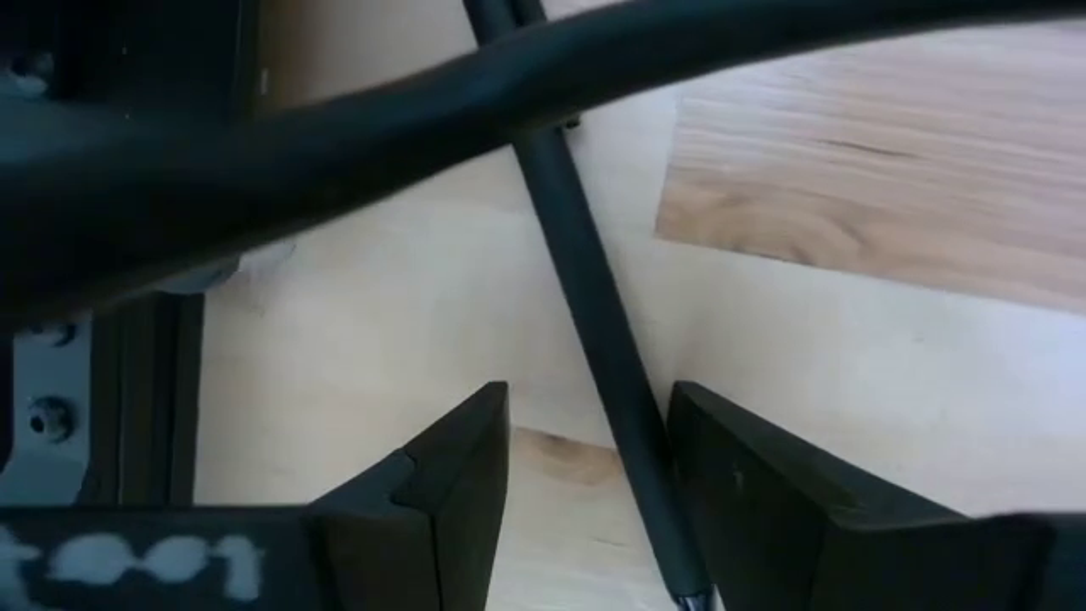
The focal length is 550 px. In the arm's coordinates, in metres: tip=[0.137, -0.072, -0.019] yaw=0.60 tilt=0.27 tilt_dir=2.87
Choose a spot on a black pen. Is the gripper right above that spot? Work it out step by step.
Black pen: at (593, 340)
Going straight down, the gripper lands at: (597, 406)
Gap right in the picture ≈ 0.000 m
Gap up in the picture ≈ 0.014 m
Picture right, in the arm's axes = (cos(yaw), sin(yaw)) = (cos(0.60), sin(0.60)) = (0.825, 0.565)
Picture up, in the arm's axes = (-sin(yaw), cos(yaw)) = (-0.565, 0.825)
Move = gap right × picture right + gap up × picture up = 0.000 × (0.825, 0.565) + 0.014 × (-0.565, 0.825) = (-0.008, 0.012) m
Target = tip + move = (0.137, -0.072) + (-0.008, 0.012) = (0.129, -0.060) m
Distance to move = √((-0.008)² + 0.012²) = 0.014 m
Lined up (within 0.02 m)? 0.014 < 0.02, so yes
